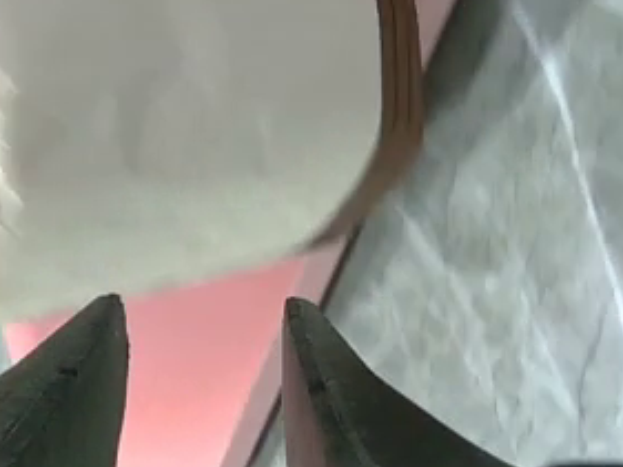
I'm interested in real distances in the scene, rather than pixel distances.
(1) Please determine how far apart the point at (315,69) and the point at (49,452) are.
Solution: 11.2 centimetres.
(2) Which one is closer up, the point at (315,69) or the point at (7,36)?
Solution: The point at (7,36).
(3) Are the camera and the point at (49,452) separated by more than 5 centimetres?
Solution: Yep.
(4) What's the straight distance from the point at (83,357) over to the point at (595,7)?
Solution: 15.3 centimetres.
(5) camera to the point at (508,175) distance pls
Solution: 23.3 centimetres.
